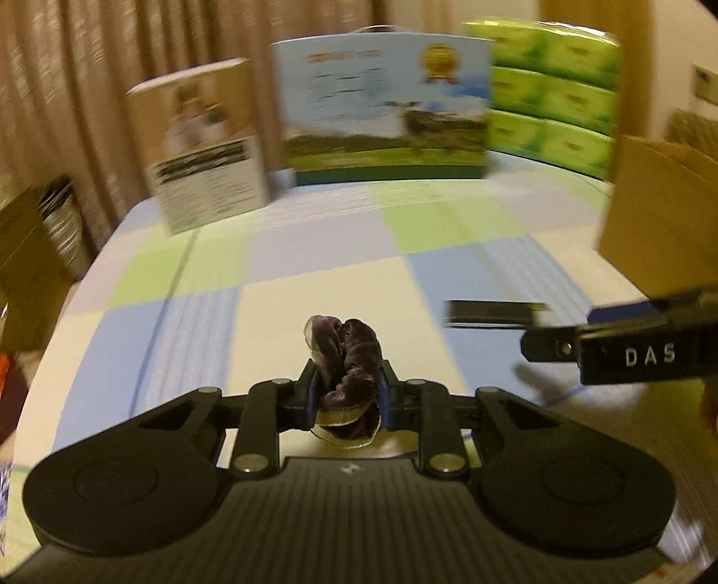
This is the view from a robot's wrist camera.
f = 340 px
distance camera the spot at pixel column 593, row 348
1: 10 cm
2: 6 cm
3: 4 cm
1
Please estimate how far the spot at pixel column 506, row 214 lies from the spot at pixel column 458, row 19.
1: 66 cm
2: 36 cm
1
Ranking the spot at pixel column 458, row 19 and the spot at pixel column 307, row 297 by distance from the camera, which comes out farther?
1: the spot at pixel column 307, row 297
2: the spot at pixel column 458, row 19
2
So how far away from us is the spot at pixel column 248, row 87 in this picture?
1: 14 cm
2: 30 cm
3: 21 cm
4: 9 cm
2
